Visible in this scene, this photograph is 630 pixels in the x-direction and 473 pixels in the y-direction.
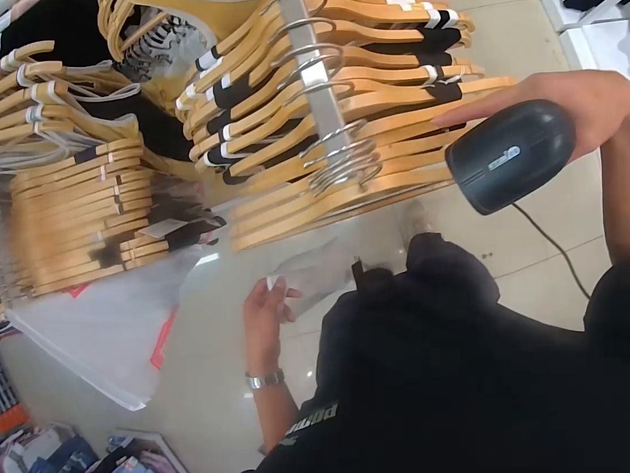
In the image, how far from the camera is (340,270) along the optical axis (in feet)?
2.496

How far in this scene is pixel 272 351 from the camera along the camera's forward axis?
491 mm

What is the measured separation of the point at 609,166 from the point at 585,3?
1.158 m

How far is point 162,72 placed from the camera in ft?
1.947

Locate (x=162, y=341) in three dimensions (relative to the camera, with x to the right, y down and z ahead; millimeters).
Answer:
(-315, 212, 635)

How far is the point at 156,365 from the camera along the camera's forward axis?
618 mm

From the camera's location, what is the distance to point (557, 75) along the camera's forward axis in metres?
0.200

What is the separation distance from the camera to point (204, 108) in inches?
15.68

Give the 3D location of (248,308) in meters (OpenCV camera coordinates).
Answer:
(-0.104, 0.109, 0.520)

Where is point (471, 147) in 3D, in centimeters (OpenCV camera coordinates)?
(11.5, -6.6, 23.4)

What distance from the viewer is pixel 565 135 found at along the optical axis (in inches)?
7.84

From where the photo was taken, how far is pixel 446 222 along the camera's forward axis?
4.161ft

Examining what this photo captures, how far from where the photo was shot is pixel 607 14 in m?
0.773
